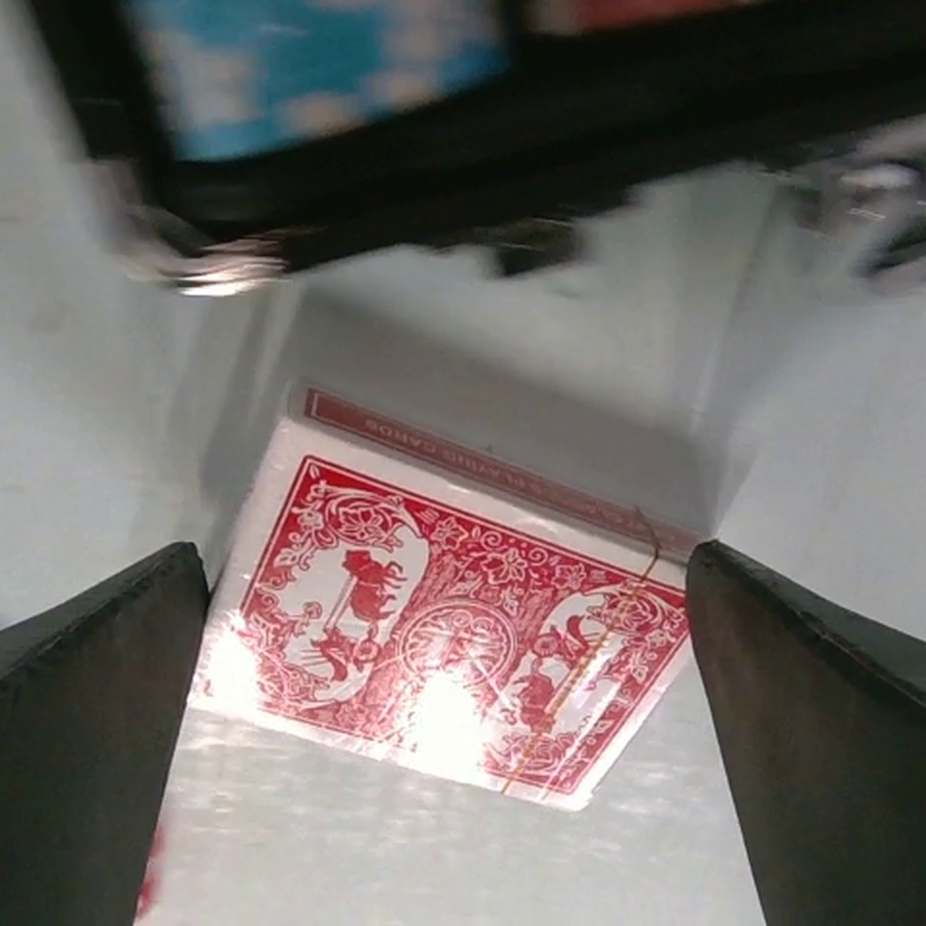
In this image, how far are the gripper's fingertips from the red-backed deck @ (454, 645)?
1.6 centimetres
